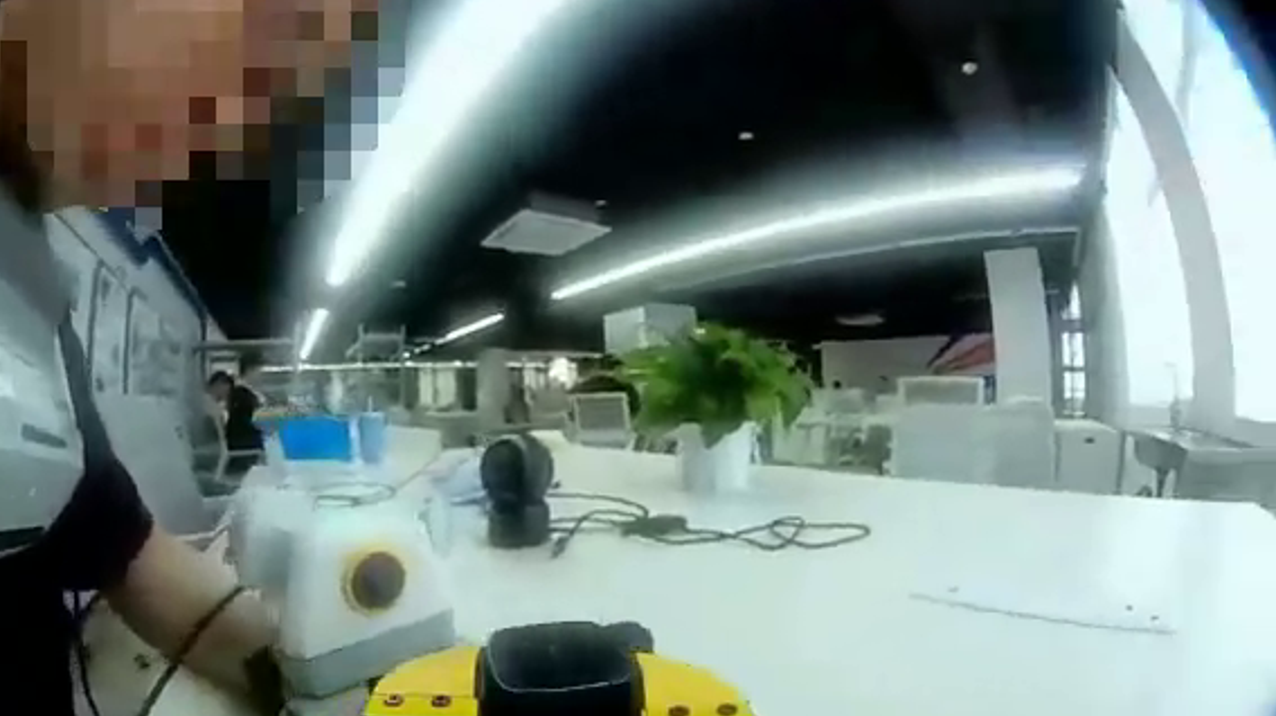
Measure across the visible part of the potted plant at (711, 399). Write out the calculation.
Physical size: about 25.7 cm
Endpoints: (671, 432), (779, 346)
Apparent size = sqrt((779 - 671)^2 + (432 - 346)^2) = 138 px
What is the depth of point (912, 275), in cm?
399.9
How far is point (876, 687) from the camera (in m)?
0.228
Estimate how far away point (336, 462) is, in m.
1.298
